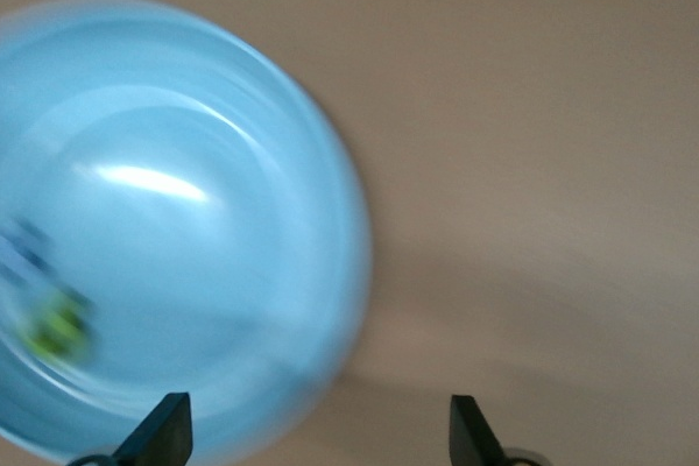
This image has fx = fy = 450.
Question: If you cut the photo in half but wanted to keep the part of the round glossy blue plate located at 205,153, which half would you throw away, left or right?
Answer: Right

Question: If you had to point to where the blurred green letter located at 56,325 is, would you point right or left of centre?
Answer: Left

